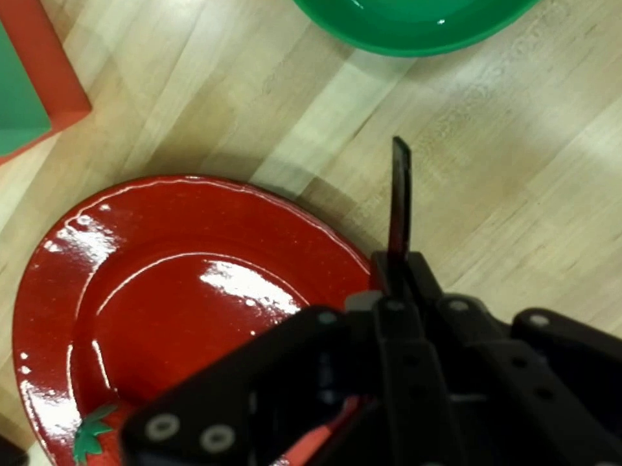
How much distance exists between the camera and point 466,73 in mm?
228

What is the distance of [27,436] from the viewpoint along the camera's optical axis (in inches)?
13.95

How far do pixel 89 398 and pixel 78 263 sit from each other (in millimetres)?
95

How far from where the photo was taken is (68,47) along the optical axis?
0.270 metres

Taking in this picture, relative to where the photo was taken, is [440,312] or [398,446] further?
[440,312]

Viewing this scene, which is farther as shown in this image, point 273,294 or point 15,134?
point 273,294

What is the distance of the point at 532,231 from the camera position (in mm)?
237

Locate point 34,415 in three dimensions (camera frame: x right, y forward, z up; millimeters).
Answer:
(-184, 317, -122)

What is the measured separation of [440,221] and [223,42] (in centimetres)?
14.8

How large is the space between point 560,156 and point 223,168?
0.174 metres

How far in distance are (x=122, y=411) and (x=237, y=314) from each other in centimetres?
10.1

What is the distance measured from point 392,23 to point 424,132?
0.054 meters

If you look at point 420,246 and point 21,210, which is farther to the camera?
point 21,210

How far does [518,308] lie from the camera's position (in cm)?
24.7

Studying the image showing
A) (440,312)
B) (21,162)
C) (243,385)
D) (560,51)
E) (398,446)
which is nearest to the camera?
(398,446)

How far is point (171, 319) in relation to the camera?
289mm

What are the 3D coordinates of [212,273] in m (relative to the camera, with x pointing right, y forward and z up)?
(-0.057, 0.275, -0.023)

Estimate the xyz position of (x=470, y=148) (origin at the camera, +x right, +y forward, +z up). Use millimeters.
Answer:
(79, 236, 42)

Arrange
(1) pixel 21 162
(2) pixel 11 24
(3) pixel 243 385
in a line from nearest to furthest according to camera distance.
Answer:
(3) pixel 243 385, (2) pixel 11 24, (1) pixel 21 162

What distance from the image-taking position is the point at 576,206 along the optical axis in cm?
23.0

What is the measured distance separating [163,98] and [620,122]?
230mm

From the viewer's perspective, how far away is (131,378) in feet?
1.009

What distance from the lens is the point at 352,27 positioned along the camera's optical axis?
0.200m
